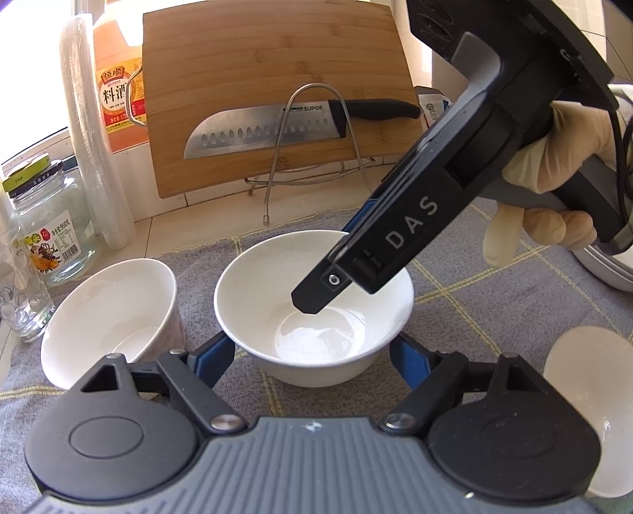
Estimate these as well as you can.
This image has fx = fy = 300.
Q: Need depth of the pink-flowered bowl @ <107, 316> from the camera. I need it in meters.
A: 0.184
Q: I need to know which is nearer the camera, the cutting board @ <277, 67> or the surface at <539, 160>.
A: surface at <539, 160>
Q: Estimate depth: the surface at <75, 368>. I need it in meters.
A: 0.138
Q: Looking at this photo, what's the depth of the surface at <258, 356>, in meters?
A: 0.119
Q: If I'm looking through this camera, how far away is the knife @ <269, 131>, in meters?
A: 0.305
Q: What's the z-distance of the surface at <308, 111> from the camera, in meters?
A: 0.310
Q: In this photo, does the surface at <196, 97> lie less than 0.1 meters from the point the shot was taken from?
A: no
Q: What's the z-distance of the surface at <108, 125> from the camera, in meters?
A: 0.292
